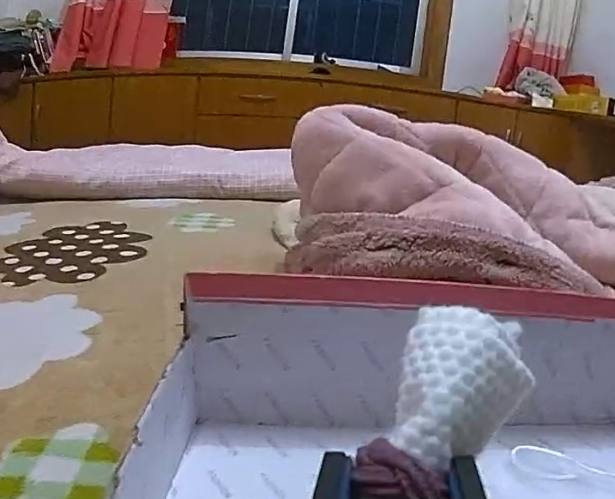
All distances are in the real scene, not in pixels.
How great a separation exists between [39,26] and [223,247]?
89.47 inches

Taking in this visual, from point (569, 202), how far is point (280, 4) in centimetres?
248.4

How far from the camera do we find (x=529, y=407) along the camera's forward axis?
0.941 feet

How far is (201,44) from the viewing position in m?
2.634

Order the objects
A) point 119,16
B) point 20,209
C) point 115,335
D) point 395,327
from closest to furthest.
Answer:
point 395,327 → point 115,335 → point 20,209 → point 119,16

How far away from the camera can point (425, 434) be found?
10.5 cm

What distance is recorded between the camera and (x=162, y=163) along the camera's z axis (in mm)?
1063

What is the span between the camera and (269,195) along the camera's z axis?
1002 mm

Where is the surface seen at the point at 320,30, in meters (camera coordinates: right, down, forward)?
(0.033, -1.191, 2.681)

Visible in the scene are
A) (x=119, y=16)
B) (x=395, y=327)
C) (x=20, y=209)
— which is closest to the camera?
(x=395, y=327)

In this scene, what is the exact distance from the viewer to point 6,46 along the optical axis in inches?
79.28

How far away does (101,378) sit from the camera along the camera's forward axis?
1.109 feet

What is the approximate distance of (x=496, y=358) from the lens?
11.4cm

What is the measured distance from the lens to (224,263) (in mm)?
599

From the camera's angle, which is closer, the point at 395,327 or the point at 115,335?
the point at 395,327

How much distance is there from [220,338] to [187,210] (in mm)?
627

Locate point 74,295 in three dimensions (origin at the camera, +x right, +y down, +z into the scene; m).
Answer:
(-0.234, 0.038, 0.489)

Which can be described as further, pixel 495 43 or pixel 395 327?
pixel 495 43

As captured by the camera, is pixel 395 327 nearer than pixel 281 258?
Yes

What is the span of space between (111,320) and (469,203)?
1.057 ft

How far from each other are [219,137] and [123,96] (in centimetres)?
47.1

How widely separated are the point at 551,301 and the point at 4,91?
2.458m

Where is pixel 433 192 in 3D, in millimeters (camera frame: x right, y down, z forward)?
(107, -51, 445)
